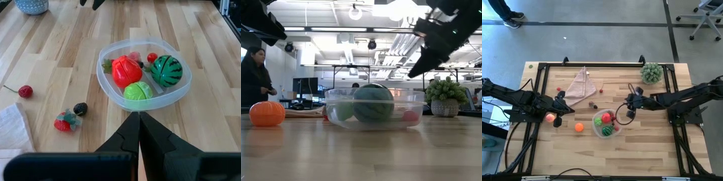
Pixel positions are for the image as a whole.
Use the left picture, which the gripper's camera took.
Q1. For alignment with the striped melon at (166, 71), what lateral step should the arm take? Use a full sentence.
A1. The lateral move that lines the hand up with the striped melon at (166, 71) is 0.062 metres to the right.

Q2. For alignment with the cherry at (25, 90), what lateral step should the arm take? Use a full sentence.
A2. The lateral move that lines the hand up with the cherry at (25, 90) is 0.208 metres to the left.

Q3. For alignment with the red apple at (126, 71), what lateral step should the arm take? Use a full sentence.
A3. The lateral move that lines the hand up with the red apple at (126, 71) is 0.011 metres to the left.

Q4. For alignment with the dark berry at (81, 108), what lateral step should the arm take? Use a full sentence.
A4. The lateral move that lines the hand up with the dark berry at (81, 108) is 0.093 metres to the left.

